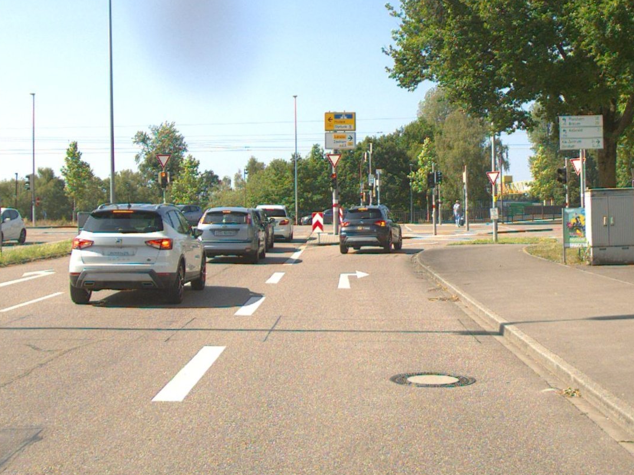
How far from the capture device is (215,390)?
26.9 feet

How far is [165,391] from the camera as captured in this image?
8153mm

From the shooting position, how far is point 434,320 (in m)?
13.1

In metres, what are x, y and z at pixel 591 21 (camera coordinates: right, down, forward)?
(5.90, -4.44, 20.09)

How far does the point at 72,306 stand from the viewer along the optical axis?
1505cm

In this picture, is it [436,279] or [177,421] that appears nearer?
[177,421]

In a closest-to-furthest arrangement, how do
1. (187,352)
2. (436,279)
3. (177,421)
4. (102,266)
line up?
(177,421)
(187,352)
(102,266)
(436,279)

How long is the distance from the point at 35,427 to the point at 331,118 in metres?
44.5

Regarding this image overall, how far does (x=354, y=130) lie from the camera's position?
50.5 metres

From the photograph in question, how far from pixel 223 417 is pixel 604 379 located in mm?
3235

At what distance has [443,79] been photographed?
81.8 feet

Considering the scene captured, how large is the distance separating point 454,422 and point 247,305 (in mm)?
8408

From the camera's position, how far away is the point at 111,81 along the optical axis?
39.8m

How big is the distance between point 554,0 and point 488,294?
1270 cm

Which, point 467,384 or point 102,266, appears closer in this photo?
point 467,384

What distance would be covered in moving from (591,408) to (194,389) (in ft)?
10.9

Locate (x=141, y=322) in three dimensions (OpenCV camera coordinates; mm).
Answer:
(-2346, 1087, 12962)

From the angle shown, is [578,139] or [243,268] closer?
[578,139]

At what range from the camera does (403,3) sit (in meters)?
26.6

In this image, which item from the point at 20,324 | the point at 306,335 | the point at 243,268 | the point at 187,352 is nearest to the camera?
the point at 187,352

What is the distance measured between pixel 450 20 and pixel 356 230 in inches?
373

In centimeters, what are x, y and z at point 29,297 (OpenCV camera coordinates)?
(-486, 97, 1651)

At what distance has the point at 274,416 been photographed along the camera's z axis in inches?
280
